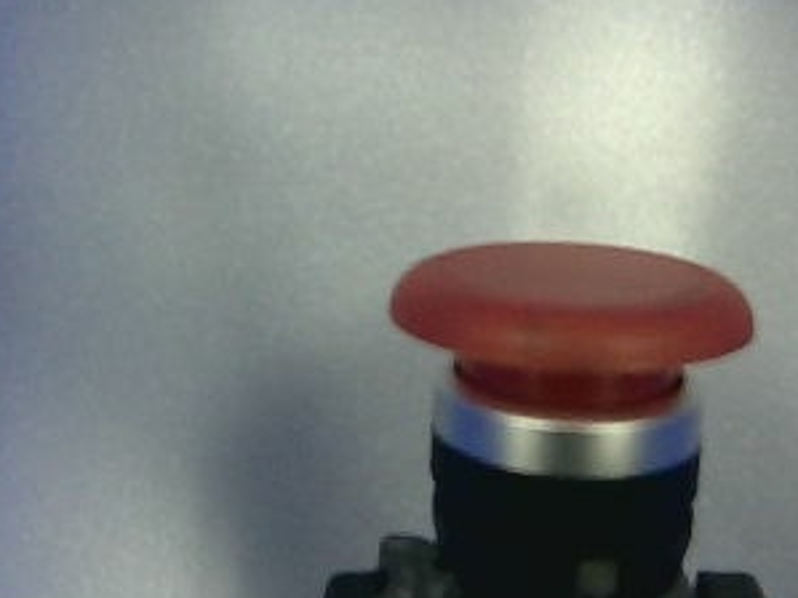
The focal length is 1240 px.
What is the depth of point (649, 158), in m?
0.16
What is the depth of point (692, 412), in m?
0.14
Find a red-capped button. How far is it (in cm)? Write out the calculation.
Position in the image: (588, 329)
Opposite edges: (407, 329), (751, 329)
Size in pixels = 751 − 407 = 344 px
Actual size ≈ 3.8 cm
Depth = focal length × actual size ÷ size in pixels = 1240 × 3.8 ÷ 344 = 13.7 cm
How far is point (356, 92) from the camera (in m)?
0.16
